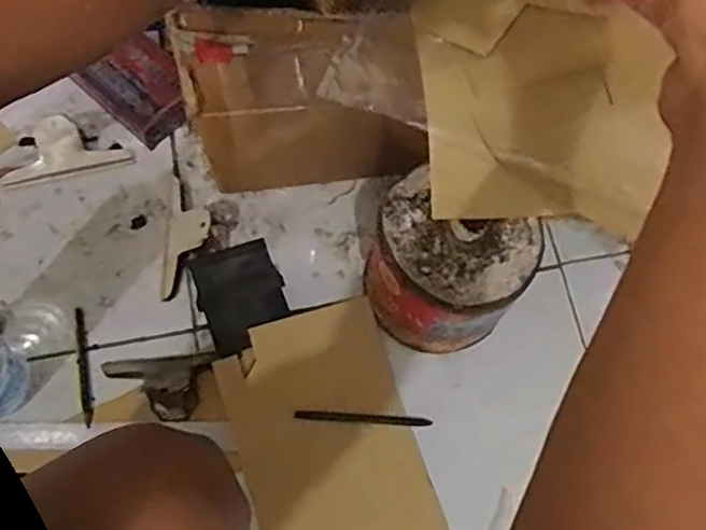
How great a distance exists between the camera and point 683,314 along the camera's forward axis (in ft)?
0.794

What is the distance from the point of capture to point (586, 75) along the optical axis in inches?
20.78

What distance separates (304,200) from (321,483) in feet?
1.000

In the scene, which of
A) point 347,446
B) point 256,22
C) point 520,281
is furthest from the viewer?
point 347,446

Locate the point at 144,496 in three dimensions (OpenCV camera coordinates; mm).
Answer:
(-101, 112, 352)

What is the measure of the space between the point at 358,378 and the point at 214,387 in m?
0.148

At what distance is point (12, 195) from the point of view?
2.658ft

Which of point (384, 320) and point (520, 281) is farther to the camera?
point (384, 320)

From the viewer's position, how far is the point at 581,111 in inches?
21.00

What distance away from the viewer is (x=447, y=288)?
621 millimetres

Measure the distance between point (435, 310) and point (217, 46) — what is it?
0.289 m

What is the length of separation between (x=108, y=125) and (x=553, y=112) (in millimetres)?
527

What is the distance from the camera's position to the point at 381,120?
0.718 meters

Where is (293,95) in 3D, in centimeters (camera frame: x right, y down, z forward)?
(-5.5, -15.6, 66.7)

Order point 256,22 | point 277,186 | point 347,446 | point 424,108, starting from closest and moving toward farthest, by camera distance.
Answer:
point 424,108 < point 256,22 < point 347,446 < point 277,186

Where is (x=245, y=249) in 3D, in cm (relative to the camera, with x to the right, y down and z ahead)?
(-11.6, -1.7, 78.2)

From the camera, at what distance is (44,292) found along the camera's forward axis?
77.5cm

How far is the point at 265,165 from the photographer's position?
2.507 feet

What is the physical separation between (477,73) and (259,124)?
0.250 m

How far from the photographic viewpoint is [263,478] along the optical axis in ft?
2.328

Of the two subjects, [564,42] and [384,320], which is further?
[384,320]

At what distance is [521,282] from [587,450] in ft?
1.296

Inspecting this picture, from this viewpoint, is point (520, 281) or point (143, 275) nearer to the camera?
point (520, 281)
